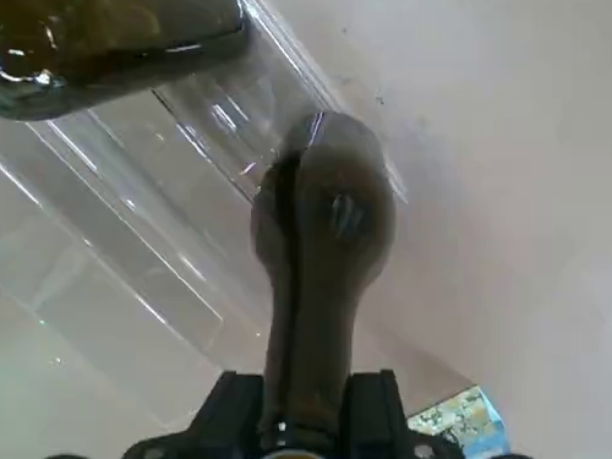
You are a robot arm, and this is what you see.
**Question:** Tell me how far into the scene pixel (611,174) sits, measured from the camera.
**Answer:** 15.8 in

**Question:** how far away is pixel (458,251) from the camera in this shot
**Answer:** 17.5 in

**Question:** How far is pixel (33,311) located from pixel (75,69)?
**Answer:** 17.0 in

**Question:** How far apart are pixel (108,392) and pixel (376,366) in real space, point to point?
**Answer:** 12.4 in

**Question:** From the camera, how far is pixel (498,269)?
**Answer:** 17.6 in

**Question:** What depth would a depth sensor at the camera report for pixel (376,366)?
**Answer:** 19.9 in

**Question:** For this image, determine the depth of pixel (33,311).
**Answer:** 20.8 in

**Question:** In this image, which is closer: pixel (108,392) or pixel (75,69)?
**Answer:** pixel (75,69)

